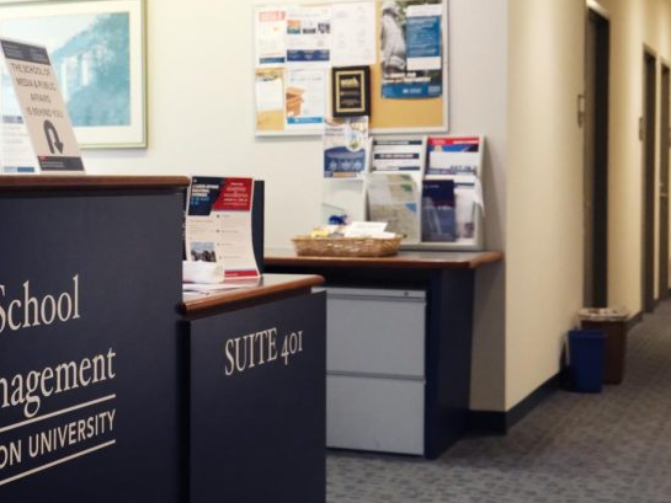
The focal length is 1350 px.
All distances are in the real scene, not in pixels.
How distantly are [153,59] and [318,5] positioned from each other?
34.4 inches

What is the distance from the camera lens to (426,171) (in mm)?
5998

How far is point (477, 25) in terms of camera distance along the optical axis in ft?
19.4

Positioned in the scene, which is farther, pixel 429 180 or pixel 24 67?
pixel 429 180

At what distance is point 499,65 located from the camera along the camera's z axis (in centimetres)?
591

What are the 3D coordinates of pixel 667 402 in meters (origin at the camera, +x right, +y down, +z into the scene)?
(1.70, 0.77, 7.10)

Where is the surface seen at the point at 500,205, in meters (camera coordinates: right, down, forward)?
(0.73, -0.20, 6.04)

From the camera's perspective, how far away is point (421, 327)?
18.0ft

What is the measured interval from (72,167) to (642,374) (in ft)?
18.0

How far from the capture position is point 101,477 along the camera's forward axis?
2.73 meters

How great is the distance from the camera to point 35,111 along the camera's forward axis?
3.16 metres

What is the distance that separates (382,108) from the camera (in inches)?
239

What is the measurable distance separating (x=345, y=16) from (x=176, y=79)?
0.88m

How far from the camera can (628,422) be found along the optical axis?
653 centimetres

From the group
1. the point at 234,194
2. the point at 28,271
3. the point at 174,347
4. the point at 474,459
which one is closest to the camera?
the point at 28,271

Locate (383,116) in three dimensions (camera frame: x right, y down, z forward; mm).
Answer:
(214, -610, 6081)

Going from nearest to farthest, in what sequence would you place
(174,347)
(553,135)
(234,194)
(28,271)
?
(28,271), (174,347), (234,194), (553,135)

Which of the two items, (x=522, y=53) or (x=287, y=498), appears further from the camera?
(x=522, y=53)

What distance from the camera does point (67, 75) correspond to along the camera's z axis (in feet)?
21.5

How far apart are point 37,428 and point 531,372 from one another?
4.51 metres

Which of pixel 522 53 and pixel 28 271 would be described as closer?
pixel 28 271

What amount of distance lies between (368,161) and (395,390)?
111 cm

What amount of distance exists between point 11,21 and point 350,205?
2.01m
